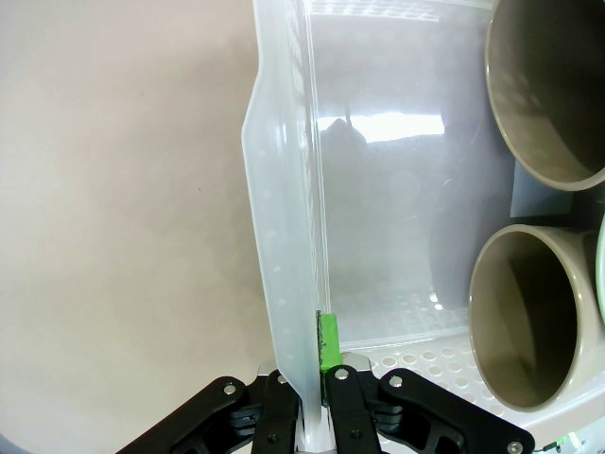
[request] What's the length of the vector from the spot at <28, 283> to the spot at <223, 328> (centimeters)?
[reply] 12.8 centimeters
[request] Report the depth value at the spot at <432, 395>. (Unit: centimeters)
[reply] Depth: 8.4 centimeters.
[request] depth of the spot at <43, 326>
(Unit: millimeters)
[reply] Looks like 176 millimeters.
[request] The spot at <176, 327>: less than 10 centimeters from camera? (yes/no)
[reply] No
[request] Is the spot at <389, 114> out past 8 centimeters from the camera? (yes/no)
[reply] Yes
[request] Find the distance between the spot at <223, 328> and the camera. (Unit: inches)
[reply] That's 7.4 inches.
